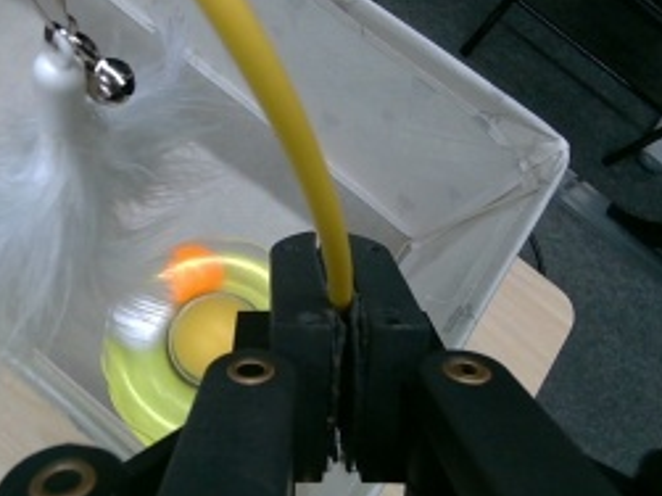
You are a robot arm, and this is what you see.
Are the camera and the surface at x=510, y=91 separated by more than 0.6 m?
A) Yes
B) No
A

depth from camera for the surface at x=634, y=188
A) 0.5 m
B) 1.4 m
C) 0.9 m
B

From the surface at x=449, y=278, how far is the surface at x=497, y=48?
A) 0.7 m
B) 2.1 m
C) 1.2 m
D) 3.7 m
C

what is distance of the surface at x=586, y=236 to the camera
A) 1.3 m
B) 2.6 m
A

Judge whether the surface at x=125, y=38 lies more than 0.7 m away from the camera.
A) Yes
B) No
B

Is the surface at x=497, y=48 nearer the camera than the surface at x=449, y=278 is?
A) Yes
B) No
B

